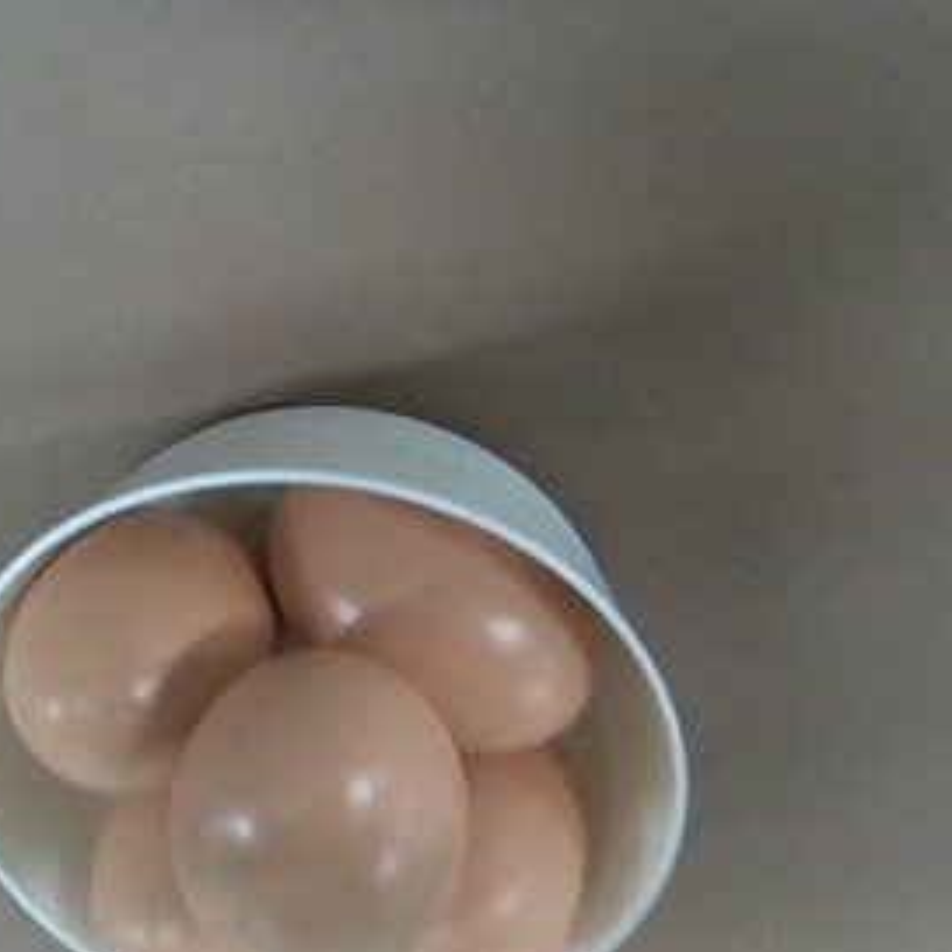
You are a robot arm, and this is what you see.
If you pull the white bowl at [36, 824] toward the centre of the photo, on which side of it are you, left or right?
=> Right.
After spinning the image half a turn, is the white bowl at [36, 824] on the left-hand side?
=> No.
